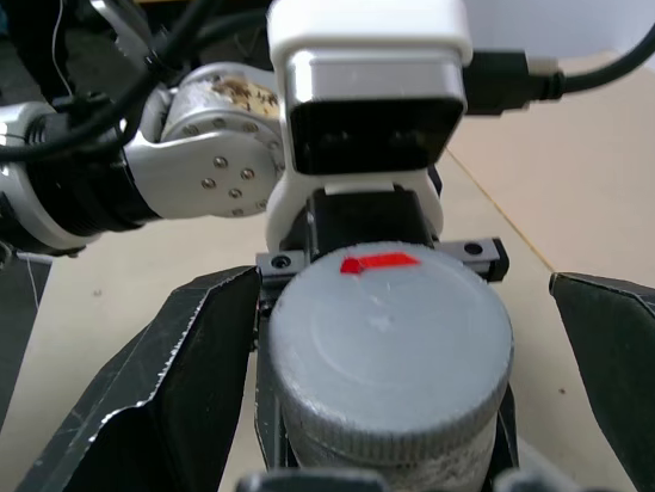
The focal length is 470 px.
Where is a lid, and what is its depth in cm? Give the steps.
Position in the image: (389, 338)
Endpoints: (269, 352), (512, 352)
Size in the image = 512 − 269 = 243 px
Real size ≈ 4.5 cm
Depth = focal length × real size ÷ size in the image = 470 × 4.5 ÷ 243 = 8.7 cm
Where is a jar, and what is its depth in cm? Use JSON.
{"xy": [395, 459], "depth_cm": 7.5}
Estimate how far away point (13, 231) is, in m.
0.211
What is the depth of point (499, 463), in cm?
9.9
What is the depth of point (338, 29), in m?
0.098
